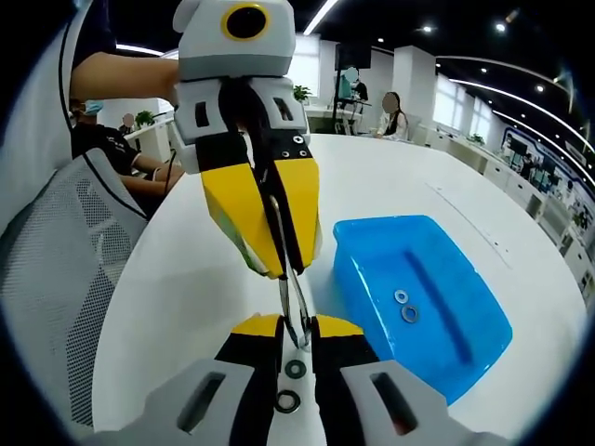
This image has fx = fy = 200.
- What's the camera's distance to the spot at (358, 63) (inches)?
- 50.1 inches.
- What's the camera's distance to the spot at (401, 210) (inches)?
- 11.6 inches.
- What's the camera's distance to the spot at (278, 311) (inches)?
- 6.1 inches.
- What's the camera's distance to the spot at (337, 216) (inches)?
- 10.7 inches.
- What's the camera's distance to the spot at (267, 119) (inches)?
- 3.7 inches.
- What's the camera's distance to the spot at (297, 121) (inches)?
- 3.9 inches.
